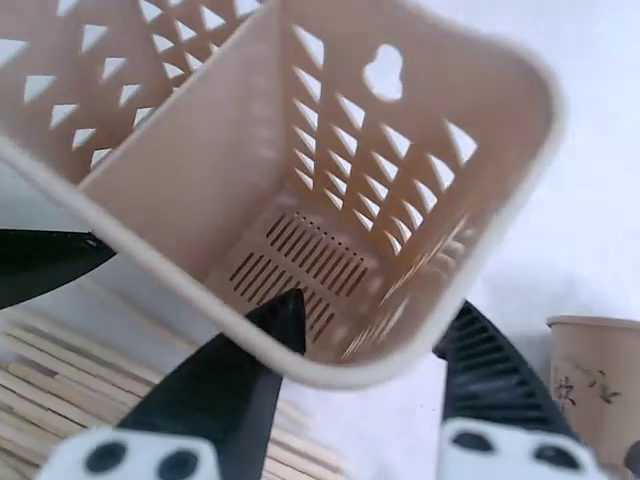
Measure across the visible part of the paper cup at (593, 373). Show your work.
Actual size ≈ 4.9 cm
Opposite edges: (593, 317), (593, 448)
Size in pixels = 448 - 317 = 131 px
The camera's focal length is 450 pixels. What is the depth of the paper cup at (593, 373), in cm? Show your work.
Depth = focal length × actual size / size in pixels = 450 × 4.9 / 131 = 16.8 cm
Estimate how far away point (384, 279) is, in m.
0.236
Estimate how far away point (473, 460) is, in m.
0.074
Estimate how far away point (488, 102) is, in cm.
12.5
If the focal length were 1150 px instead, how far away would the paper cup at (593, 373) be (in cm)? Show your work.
Depth = focal length × actual size / size in pixels = 1150 × 4.9 / 131 = 43.0 cm
